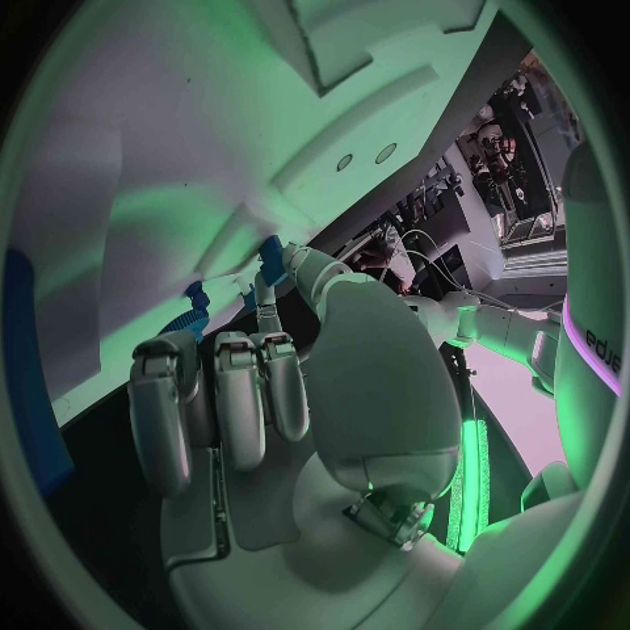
Distance from camera: which is greater, the spot at 374,138 or the spot at 441,239? -> The spot at 441,239.
How much farther from the camera is the spot at 437,209 than the spot at 355,134? Roughly is fine. -> 94 centimetres.
Tell me how much more distant the spot at 339,183 is than the spot at 295,146. Roughly is fine. -> 5 centimetres.
How much is the distance from the spot at 437,209 to the spot at 339,183? Roughly is fine. -> 139 centimetres.
